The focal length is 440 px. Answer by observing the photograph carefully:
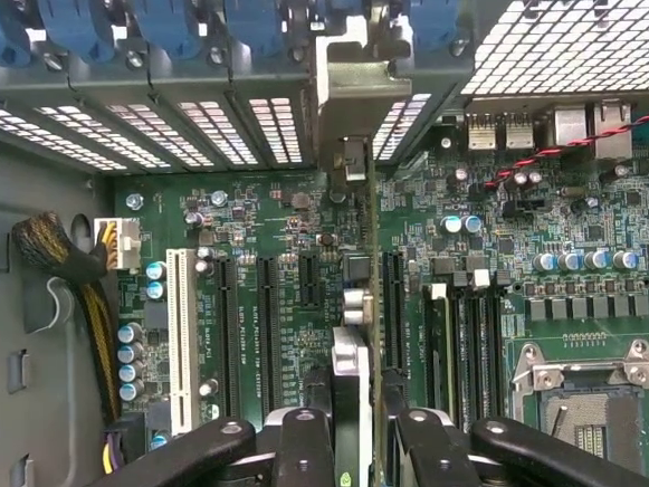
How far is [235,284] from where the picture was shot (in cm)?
21.5

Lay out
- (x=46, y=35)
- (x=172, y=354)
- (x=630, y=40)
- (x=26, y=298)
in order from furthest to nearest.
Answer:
(x=172, y=354), (x=26, y=298), (x=630, y=40), (x=46, y=35)

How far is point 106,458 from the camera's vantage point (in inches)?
7.31

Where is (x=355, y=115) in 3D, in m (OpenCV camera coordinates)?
(0.009, -0.036, 0.123)

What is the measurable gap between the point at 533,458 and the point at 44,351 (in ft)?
0.570

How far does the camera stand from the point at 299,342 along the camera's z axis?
0.707 ft

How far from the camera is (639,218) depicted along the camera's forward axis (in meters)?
0.218

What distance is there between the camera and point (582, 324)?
21.6 cm

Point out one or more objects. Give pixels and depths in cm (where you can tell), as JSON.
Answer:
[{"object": "silver processor socket", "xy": [585, 402], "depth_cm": 21.2}, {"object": "white socket", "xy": [180, 343], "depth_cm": 20.5}, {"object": "green motherboard", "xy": [279, 220], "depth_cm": 21.8}, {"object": "gpu", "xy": [359, 264]}]

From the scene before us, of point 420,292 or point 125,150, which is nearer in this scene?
point 125,150

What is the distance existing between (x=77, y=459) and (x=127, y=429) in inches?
0.88

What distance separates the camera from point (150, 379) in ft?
0.702

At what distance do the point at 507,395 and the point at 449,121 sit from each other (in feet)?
0.444

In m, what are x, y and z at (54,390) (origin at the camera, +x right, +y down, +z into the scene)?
(-0.109, 0.059, 0.177)

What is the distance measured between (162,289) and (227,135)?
8.9 cm

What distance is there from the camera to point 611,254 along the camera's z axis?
0.712 feet

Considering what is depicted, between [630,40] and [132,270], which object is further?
[132,270]

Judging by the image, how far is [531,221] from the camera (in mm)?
218
